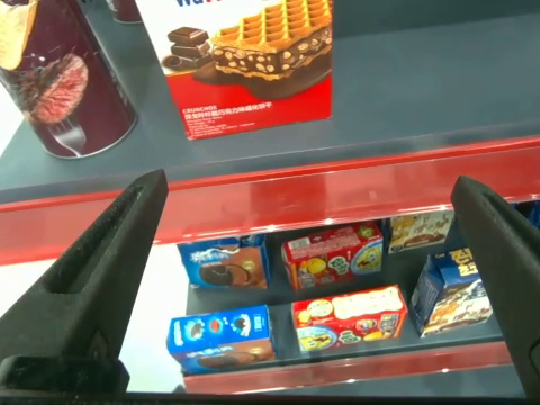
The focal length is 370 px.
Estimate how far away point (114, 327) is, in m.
0.088
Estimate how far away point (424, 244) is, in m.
0.589
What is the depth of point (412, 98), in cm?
23.0
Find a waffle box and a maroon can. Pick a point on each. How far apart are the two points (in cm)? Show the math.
Waffle box: at (243, 50), depth ≈ 18.8 cm
Maroon can: at (34, 37), depth ≈ 17.6 cm
Offset in the image plane ≈ 10.1 cm
Depth offset = 18.8 - 17.6 = 1.2 cm
Distance = √(offset in the image plane² + depth offset²) = √(10.1² + 1.2²) = 10.2 cm
